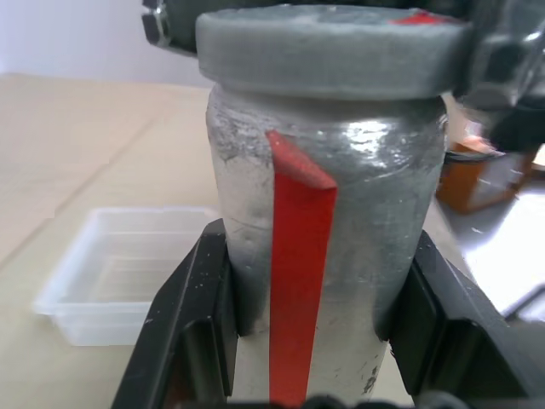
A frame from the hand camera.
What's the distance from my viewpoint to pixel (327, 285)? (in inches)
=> Roughly 2.5 in.
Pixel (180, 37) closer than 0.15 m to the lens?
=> Yes
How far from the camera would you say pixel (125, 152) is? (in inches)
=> It's about 17.6 in away.
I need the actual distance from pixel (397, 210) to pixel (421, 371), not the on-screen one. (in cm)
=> approx 3.6 cm
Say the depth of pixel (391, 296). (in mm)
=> Approximately 71 mm.
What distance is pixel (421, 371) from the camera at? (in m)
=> Its depth is about 0.068 m.
